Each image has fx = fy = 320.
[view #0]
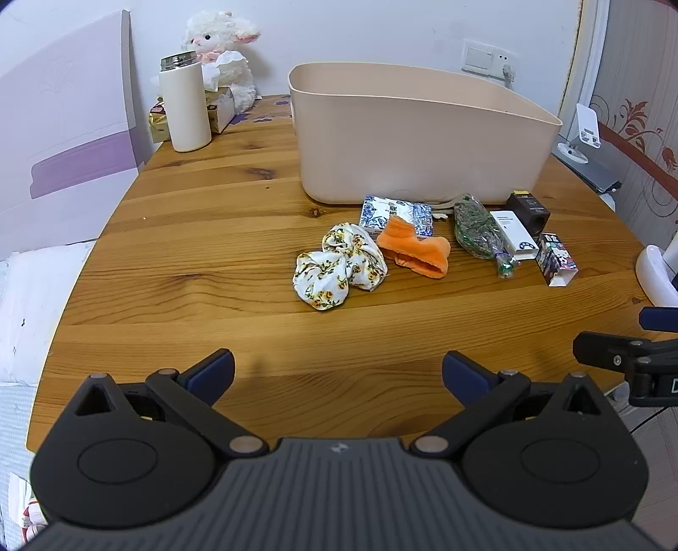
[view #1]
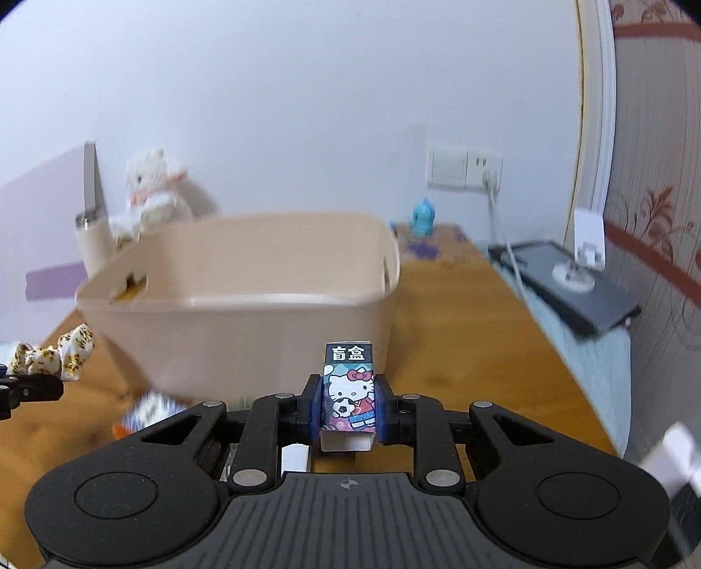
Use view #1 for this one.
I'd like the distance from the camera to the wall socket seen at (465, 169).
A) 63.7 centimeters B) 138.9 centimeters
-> A
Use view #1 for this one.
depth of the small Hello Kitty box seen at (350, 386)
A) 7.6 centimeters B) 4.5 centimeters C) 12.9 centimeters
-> C
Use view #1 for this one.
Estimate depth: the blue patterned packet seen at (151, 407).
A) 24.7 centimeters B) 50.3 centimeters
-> A
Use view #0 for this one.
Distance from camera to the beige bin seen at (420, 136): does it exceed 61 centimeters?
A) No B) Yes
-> A
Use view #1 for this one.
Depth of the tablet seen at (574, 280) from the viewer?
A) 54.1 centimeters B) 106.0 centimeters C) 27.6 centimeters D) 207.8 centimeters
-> A
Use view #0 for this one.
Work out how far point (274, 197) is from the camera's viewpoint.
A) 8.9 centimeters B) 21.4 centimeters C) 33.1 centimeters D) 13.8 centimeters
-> C
